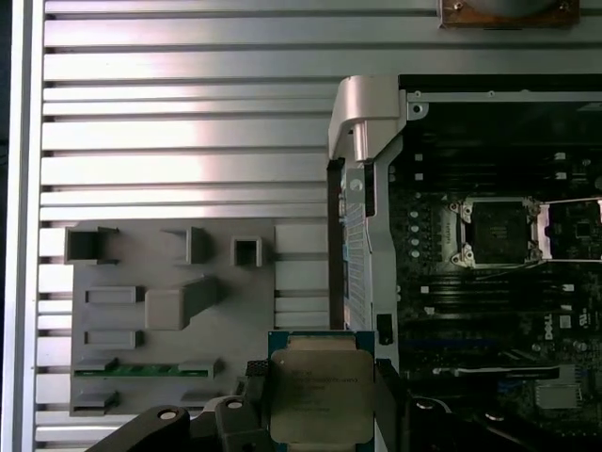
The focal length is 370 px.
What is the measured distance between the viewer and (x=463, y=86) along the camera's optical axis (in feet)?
0.809

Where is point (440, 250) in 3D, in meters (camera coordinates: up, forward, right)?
(-0.022, 0.389, 0.148)

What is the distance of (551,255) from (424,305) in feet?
0.474

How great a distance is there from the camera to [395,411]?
0.118 m

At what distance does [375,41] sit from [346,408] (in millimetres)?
404

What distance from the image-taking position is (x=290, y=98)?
42.1 cm

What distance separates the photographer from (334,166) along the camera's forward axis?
1.252ft

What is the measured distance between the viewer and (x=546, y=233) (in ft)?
1.258

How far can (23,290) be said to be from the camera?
16.13 inches

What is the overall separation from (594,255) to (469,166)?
0.534 ft

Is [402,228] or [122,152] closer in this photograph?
[402,228]

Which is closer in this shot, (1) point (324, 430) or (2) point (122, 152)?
(1) point (324, 430)

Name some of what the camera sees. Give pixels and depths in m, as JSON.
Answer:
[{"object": "cpu", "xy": [320, 396], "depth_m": 0.151}]

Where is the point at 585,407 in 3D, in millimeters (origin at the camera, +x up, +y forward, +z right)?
(-184, 383, 297)

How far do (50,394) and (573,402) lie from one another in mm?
553

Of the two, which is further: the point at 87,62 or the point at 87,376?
the point at 87,62

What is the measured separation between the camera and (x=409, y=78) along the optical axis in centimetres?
24.6

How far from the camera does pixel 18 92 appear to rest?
1.377ft
